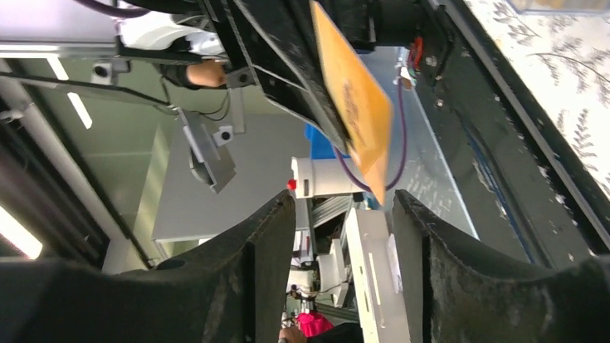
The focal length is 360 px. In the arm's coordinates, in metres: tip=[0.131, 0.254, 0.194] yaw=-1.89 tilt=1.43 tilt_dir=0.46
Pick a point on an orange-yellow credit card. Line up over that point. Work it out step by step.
Orange-yellow credit card: at (361, 100)
Where the gripper would land: right of the image
Gap right in the image ~ 0.014 m, ignoring height (the point only appears left of the landing spot because of the viewpoint)
Gap up in the image ~ 0.037 m
Image right, in the arm's axes = (cos(yaw), sin(yaw)) = (cos(-1.89), sin(-1.89)) = (-0.314, -0.949)
Image up, in the arm's axes = (-sin(yaw), cos(yaw)) = (0.949, -0.314)
Move = gap right * image right + gap up * image up = 0.014 * (-0.314, -0.949) + 0.037 * (0.949, -0.314) = (0.031, -0.025) m
New position = tip + move = (0.131, 0.254) + (0.031, -0.025) = (0.162, 0.229) m
Length of the move = sqrt(0.031**2 + (-0.025)**2) = 0.040 m
Lined up already (within 0.02 m)? 0.040 >= 0.02, so no
